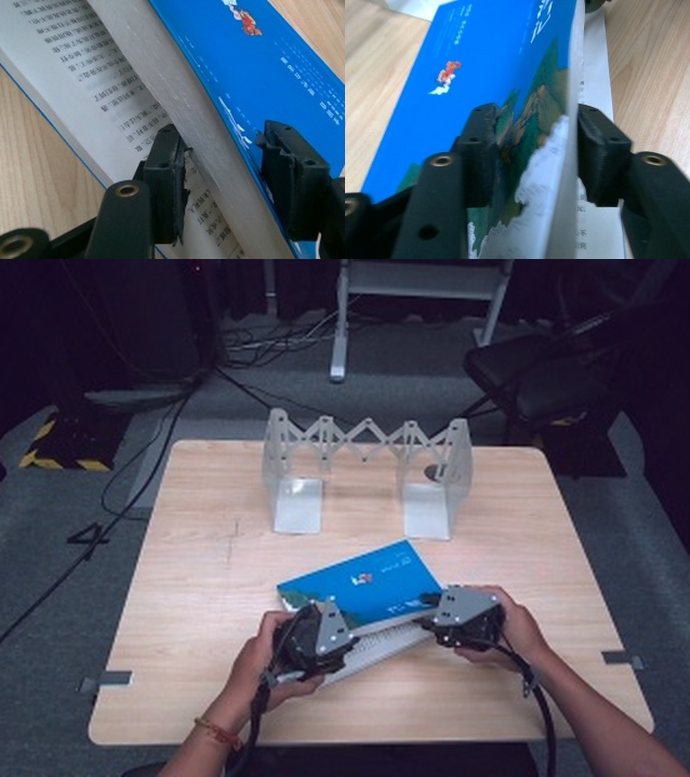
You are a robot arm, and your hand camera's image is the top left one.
depth at the printed white pages @ 94,93 - 15.3 centimetres
depth of the surface at 296,237 - 7.3 centimetres
viewer distance to the surface at 3,105 - 13.8 centimetres
